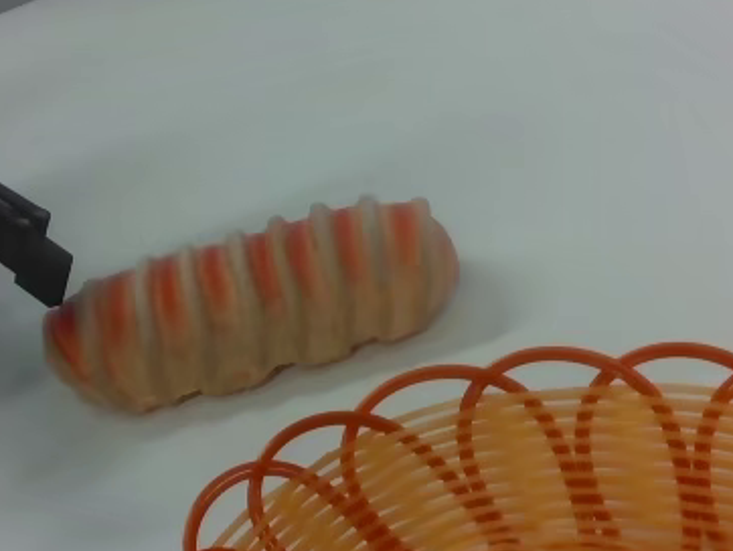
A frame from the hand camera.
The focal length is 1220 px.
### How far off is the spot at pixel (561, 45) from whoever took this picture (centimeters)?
Its depth is about 62.3 cm.

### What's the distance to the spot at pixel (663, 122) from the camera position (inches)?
Roughly 20.9 in from the viewpoint.

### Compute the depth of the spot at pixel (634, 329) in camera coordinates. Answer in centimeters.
Somewhere near 40.9 cm.

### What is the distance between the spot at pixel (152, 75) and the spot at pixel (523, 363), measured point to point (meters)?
Close to 0.392 m.

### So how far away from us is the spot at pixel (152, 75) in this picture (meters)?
Roughly 0.715 m.

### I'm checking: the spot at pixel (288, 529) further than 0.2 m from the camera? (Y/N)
Y

